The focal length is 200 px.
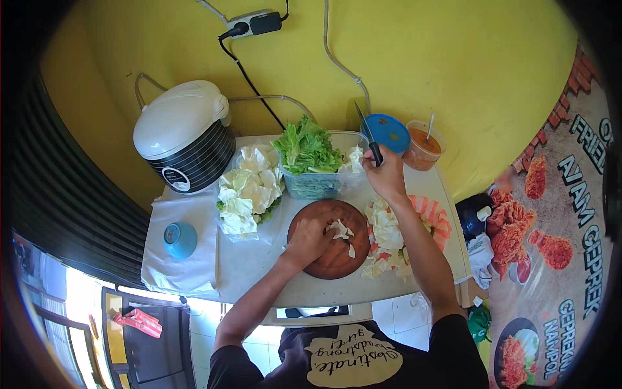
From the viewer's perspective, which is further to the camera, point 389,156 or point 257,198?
point 257,198

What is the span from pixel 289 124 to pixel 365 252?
1.087 ft

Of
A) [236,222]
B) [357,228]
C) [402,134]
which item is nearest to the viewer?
[236,222]

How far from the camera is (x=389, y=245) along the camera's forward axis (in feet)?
1.35

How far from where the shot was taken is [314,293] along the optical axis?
15.72 inches

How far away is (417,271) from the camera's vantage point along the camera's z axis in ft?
1.07

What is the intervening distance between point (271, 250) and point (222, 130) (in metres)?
0.31

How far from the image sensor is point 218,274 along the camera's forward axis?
0.40m

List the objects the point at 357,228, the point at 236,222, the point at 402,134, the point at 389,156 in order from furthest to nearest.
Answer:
1. the point at 402,134
2. the point at 357,228
3. the point at 236,222
4. the point at 389,156

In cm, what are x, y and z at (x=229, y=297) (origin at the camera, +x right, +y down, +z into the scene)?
(-19.4, 24.2, 37.8)

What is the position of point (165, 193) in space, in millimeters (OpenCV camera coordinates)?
(-470, 7, 496)

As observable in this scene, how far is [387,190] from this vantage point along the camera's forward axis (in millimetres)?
352

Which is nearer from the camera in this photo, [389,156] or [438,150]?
[389,156]

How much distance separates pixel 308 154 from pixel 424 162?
37.7cm

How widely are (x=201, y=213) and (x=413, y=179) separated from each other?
65.6cm

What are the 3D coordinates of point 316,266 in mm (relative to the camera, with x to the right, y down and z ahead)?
(4, 160, 407)

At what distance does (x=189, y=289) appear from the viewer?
36.4 cm

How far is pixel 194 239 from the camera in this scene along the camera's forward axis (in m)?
0.43

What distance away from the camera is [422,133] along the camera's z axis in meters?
0.60

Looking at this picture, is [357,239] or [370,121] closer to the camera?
[357,239]

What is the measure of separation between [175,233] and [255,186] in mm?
237

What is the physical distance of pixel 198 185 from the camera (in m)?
0.45

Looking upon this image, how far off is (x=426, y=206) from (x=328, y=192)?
0.26 metres
